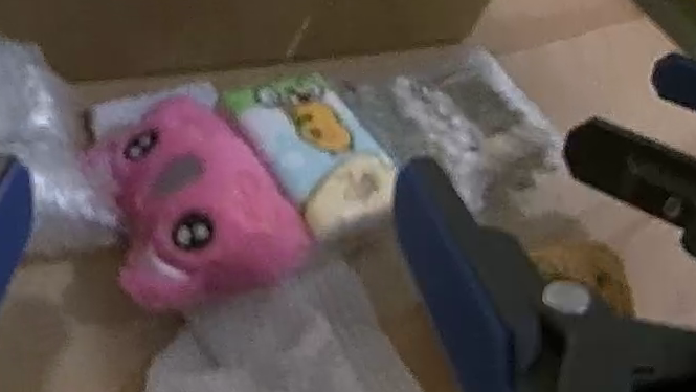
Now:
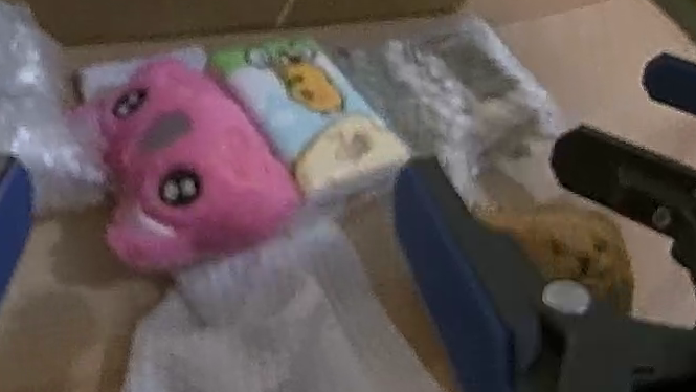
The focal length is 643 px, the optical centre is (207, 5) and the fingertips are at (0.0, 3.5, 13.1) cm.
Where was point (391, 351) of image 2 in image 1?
[398, 386]
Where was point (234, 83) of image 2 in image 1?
[244, 123]
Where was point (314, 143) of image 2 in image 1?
[323, 183]
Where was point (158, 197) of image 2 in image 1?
[171, 241]
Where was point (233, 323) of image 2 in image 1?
[244, 362]
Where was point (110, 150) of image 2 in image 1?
[123, 193]
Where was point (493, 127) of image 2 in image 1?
[498, 161]
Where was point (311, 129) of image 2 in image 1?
[320, 169]
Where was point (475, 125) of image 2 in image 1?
[481, 161]
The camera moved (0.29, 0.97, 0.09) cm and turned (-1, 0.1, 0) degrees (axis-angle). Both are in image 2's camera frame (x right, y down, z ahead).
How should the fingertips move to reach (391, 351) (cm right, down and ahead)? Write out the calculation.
Same point in image 1: (398, 386)
Lens distortion: too large to triangulate
Depth ≈ 17.2 cm
Right of the camera ≈ 5.7 cm
Down from the camera ≈ 10.7 cm
From the fingertips = (right, down, depth) − fingertips = (5.7, 10.7, 17.2) − (0.0, 3.5, 13.1) = (5.7, 7.2, 4.1) cm
Between the fingers? no
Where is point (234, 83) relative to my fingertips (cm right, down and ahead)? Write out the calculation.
Same point in image 1: (244, 123)
Lens distortion: small
Without the rotation = (244, 123) rotated by (1, -0.1, 0) degrees = (243, 111)
Disparity in y = 111 − 83 = 28 px
Pixels from centre = 111 − 5 = 106 px
Depth = (focal length × move down − pixels from centre × move ahead) / disparity = (643 × 0.97 − 106 × 0.09) / 28 = (623.71 − 9.54) / 28 = 614.17 / 28 = 21.9 cm
Right of the camera = (x − centre x) × depth / focal length = (234 − 207) × 21.9 / 643 = 0.9 cm
Down from the camera = (y − centre y) × depth / focal length = (83 − 5) × 21.9 / 643 = 2.7 cm
From the fingertips = (right, down, depth) − fingertips = (0.9, 2.7, 21.9) − (0.0, 3.5, 13.1) = (0.9, -0.8, 8.8) cm
Between the fingers? no
